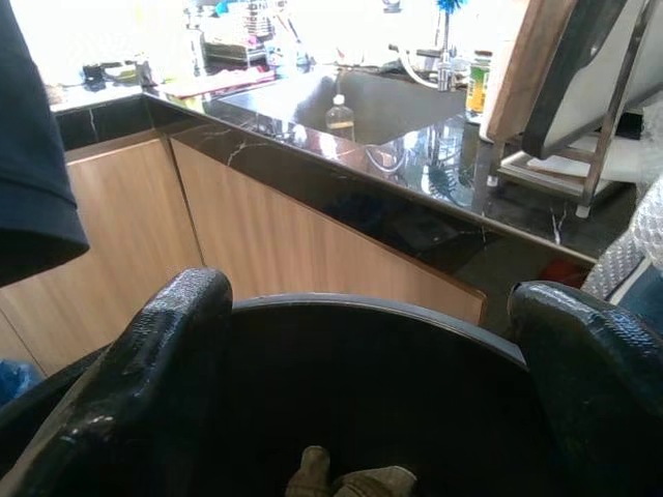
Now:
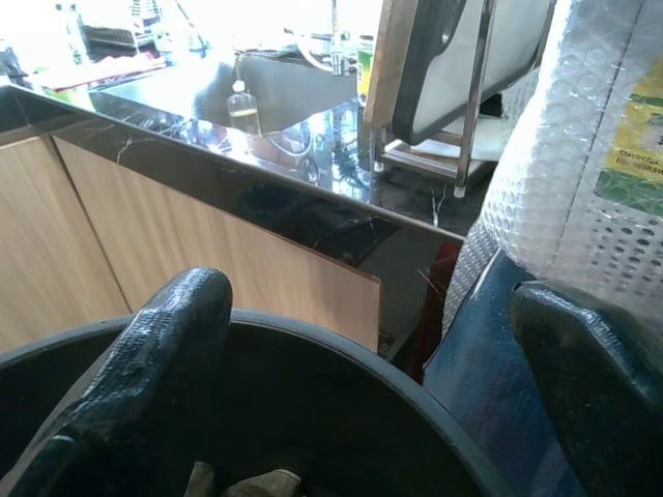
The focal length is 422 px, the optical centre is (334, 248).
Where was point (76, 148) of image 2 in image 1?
[190, 150]
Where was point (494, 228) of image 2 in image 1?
[649, 245]
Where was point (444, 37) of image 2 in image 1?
[593, 50]
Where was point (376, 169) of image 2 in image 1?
[489, 183]
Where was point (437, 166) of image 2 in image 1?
[558, 183]
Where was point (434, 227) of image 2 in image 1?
[556, 245]
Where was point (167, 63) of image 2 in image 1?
[275, 76]
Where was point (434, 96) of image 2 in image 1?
[571, 110]
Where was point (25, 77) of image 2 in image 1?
[155, 86]
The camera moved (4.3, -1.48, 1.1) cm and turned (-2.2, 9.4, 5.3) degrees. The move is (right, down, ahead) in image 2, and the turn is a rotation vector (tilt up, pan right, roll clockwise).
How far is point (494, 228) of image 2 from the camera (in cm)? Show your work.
Same point in image 1: (649, 245)
Lens distortion: small
Without the rotation = (649, 245) rotated by (2.2, -9.4, -5.3) degrees = (551, 207)
Shift in x = 551 - 494 = 57 px
Pixels from centre = 551 - 334 = 217 px
Depth = (focal length * move right - pixels from centre * move ahead) / shift = (422 * 4.3 - 217 * 1.1) / 57 = (1814.6 - 238.7) / 57 = 1575.9 / 57 = 27.6 cm
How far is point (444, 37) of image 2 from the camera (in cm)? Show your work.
Same point in image 1: (593, 50)
Lens distortion: small
Without the rotation = (593, 50) rotated by (2.2, -9.4, -5.3) degrees = (491, 27)
Shift in x = 491 - 444 = 47 px
Pixels from centre = 491 - 334 = 157 px
Depth = (focal length * move right - pixels from centre * move ahead) / shift = (422 * 4.3 - 157 * 1.1) / 47 = (1814.6 - 172.7) / 47 = 1641.9 / 47 = 34.9 cm
